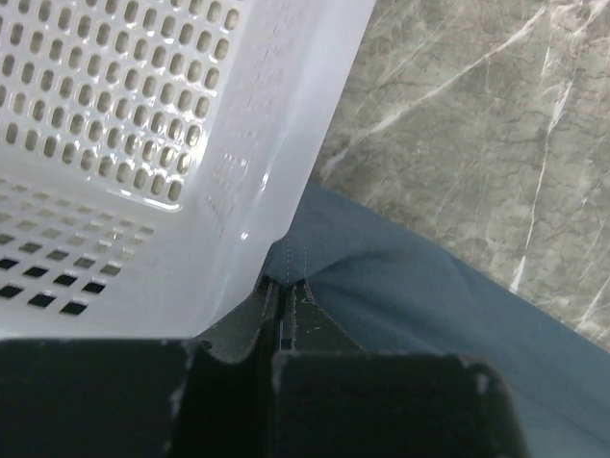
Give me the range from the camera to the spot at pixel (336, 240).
approximately 21.1 cm
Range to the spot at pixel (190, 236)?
approximately 18.8 cm
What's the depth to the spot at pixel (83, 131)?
approximately 19.7 cm
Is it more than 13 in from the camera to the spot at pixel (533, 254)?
no
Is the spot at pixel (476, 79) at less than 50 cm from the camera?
yes
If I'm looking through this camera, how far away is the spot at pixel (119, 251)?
approximately 16.8 cm
